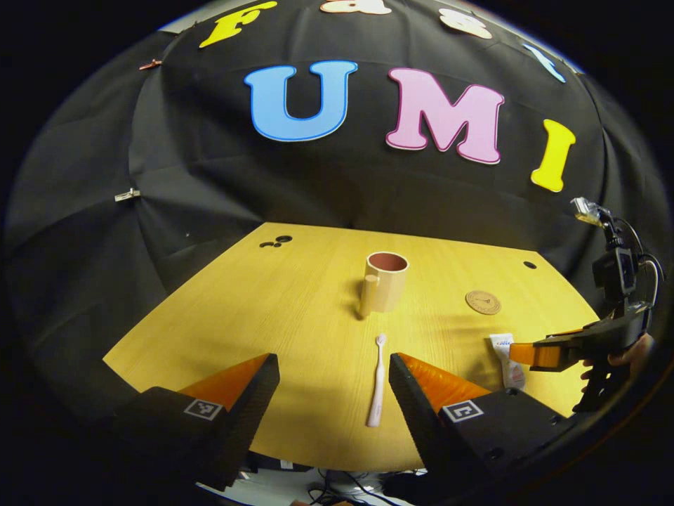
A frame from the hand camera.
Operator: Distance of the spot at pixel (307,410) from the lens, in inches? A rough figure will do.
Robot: ~8 in.
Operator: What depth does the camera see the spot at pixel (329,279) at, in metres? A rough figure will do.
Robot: ~0.47 m.
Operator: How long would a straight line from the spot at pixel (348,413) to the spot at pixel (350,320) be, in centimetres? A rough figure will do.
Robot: ~18 cm.
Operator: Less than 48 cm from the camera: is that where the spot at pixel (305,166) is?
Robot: No.
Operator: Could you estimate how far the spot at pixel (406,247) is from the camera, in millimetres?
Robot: ~638 mm.
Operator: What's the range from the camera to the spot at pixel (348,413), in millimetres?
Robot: ~204 mm.
